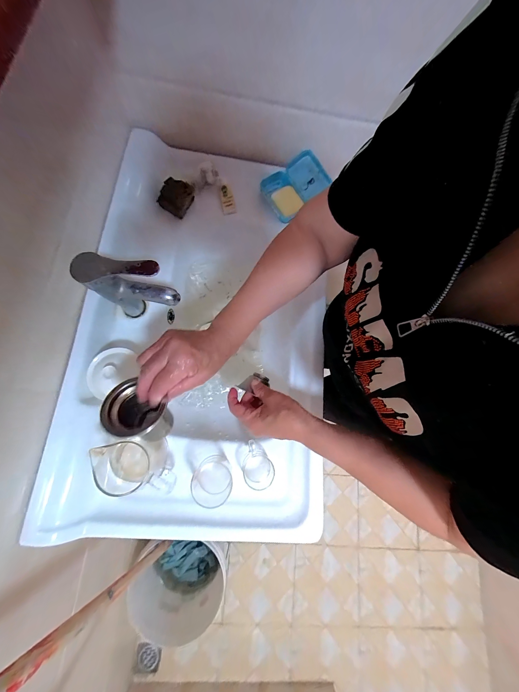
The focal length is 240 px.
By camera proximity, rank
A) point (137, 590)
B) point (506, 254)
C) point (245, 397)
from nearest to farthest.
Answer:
point (506, 254) < point (245, 397) < point (137, 590)

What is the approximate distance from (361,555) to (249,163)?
5.471 ft

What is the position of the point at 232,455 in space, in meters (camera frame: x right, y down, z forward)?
(-0.053, 0.212, 0.456)

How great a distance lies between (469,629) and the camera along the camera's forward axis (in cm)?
112.0

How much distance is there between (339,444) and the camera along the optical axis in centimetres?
30.7

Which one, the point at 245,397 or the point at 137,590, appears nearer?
the point at 245,397

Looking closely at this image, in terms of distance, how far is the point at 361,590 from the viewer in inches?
43.00

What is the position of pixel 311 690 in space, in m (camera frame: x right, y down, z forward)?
(0.219, 1.447, 0.987)

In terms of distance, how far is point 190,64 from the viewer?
52.9 centimetres

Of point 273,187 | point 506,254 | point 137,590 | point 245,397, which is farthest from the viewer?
point 137,590

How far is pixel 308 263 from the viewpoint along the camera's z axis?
1.126 feet

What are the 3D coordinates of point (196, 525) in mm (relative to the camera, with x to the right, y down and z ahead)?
(-106, 302, 397)

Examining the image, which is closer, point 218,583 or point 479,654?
point 218,583

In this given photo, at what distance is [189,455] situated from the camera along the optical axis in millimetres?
449

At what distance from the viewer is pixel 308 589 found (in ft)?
3.65

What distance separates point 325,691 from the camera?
993 millimetres

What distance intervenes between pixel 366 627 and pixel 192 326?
1.57 meters

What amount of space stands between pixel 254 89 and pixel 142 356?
51.0cm

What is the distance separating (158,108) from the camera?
1.639 ft

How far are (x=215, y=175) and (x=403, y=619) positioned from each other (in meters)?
1.94

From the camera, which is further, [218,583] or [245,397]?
[218,583]

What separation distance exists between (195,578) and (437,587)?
3.712 feet

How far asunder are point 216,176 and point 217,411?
0.54 metres
